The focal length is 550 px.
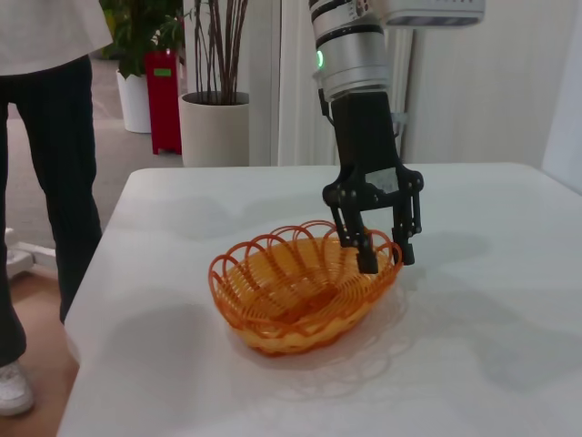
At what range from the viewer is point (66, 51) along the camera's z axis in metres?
1.055

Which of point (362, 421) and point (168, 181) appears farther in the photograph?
point (168, 181)

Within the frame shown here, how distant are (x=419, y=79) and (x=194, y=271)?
1541mm

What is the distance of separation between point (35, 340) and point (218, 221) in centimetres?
125.0

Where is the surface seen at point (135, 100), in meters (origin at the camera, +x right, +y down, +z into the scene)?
(-1.001, -0.735, 3.421)

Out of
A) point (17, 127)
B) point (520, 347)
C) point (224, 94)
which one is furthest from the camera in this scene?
point (17, 127)

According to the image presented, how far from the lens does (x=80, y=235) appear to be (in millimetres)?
1380

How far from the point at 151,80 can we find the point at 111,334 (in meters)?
2.907

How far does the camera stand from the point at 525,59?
114.6 centimetres

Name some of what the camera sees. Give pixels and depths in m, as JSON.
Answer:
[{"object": "table", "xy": [474, 363], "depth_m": 0.400}, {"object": "basket", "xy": [300, 291], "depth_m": 0.476}, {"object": "person", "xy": [45, 182], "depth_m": 1.289}]

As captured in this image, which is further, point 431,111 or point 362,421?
point 431,111

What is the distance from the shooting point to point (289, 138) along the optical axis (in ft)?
6.043

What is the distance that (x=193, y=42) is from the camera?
2.864 metres

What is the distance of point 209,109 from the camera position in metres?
2.350

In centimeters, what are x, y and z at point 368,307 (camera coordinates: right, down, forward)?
(5.3, 6.5, 41.0)

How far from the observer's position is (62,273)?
1444 millimetres

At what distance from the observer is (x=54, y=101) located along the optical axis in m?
1.180

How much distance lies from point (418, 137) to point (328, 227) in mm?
1365
